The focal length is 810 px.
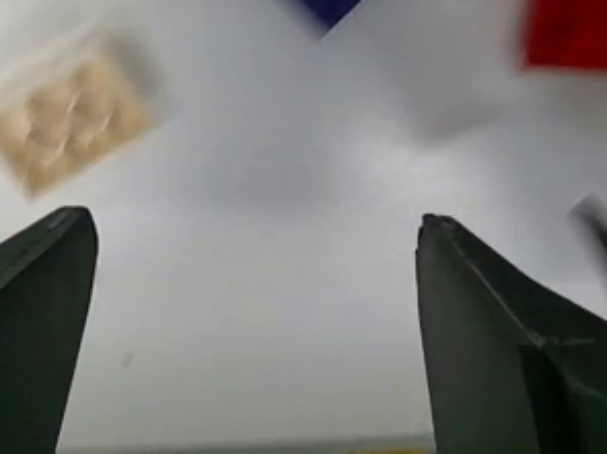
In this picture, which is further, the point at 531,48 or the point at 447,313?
the point at 531,48

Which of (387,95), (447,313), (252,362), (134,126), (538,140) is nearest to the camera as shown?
(447,313)

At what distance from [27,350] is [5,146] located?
0.479 feet

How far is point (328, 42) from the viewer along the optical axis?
274 millimetres

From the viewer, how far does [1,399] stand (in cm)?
10.6

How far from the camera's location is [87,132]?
249 millimetres

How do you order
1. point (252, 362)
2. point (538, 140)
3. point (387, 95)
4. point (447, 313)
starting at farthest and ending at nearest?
point (252, 362) > point (538, 140) > point (387, 95) > point (447, 313)

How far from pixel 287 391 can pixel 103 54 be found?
16.6cm

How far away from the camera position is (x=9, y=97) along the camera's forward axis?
259mm

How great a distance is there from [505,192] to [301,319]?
9.4 cm

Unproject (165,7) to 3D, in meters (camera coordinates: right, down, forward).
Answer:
(-0.045, -0.071, 0.256)

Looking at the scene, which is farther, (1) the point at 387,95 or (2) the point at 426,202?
(2) the point at 426,202

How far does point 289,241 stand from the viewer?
30.7 cm

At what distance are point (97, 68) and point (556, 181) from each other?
18.3cm

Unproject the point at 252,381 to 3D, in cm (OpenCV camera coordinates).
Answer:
(-2.1, 6.2, 33.6)

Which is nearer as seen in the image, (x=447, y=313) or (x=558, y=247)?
(x=447, y=313)

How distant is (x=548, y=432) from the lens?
0.072 meters

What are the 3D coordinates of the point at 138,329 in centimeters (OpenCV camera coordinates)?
(-6.3, 3.9, 31.2)

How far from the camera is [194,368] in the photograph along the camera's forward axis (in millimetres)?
326

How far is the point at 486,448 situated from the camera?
0.314 feet

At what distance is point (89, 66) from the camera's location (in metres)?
0.241

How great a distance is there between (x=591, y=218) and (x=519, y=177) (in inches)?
2.57

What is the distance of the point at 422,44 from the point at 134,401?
7.03 inches
